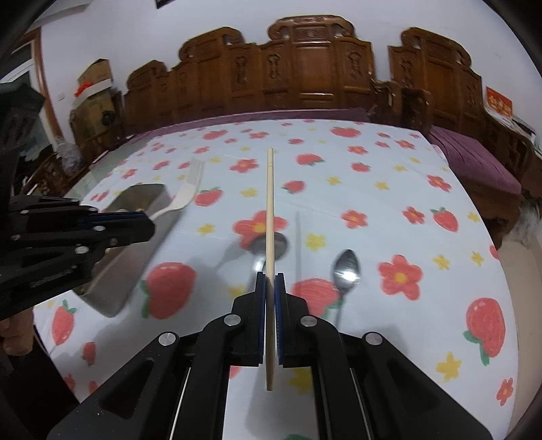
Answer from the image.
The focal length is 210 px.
quick q: the spot at (233, 255) farther from cam than the metal box @ (136, 200)?
1: No
2: Yes
1
Depth estimate for the fork @ (190, 190), please.
1: 17 cm
2: 30 cm
1
How much distance separates the camera from the pale wooden chopstick @ (270, 196)?
1: 9 cm
2: 17 cm
2
Compare the depth of the spot at (206, 379) and the spot at (405, 74). Which is farther?
1: the spot at (405, 74)
2: the spot at (206, 379)
1
Can you tell how far the spot at (300, 398) is from the camera?
1: 12 cm
2: 44 cm
3: 23 cm
1
How far does the camera sit from the spot at (177, 328)?
1: 30 cm
2: 18 cm
3: 51 cm
4: 86 cm
2
